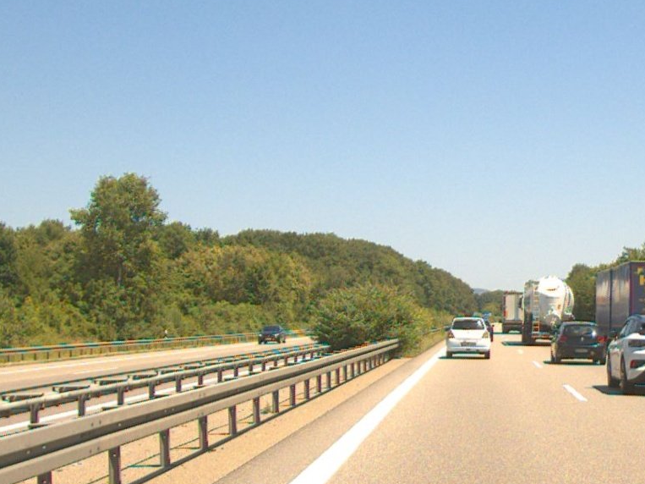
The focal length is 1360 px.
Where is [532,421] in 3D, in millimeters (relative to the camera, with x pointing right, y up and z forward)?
(3091, -2529, 19935)

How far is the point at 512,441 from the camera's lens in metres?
16.8

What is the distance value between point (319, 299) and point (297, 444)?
3424cm

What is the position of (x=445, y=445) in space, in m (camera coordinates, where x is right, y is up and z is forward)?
(1.47, -2.34, 16.38)

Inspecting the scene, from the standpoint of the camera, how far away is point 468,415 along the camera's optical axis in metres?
21.1

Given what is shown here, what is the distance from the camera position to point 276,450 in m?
15.8

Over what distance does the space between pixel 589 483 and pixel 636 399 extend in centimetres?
1346

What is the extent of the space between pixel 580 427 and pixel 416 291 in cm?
3526

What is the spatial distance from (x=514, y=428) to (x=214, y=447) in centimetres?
445

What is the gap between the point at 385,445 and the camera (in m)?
16.4

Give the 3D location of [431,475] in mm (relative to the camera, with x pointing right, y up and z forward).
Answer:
(1057, -2160, 13206)

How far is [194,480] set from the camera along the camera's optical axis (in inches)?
515

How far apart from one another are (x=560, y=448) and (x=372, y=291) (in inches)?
1406

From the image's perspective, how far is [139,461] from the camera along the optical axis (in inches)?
603

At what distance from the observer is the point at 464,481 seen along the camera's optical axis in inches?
502

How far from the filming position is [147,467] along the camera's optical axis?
48.0 ft

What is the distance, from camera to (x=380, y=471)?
13554mm
